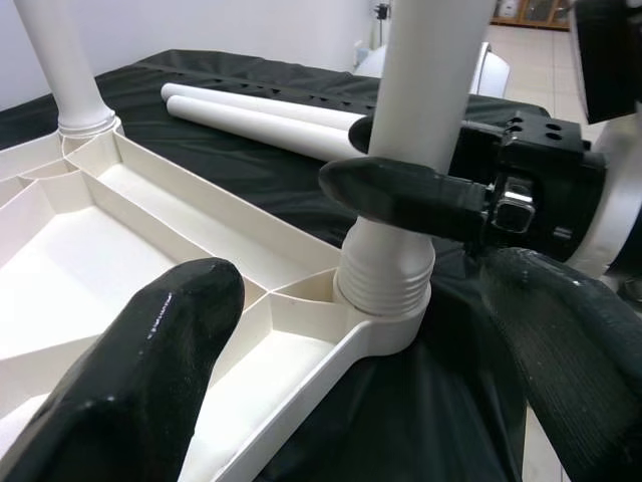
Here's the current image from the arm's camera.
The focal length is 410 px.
Point column 264, row 321 appears at a camera distance of 22.0 cm.
As for point column 147, row 261 and point column 557, row 264, the farther away is point column 147, row 261.
Point column 156, row 69 is at a depth of 56.1 cm.
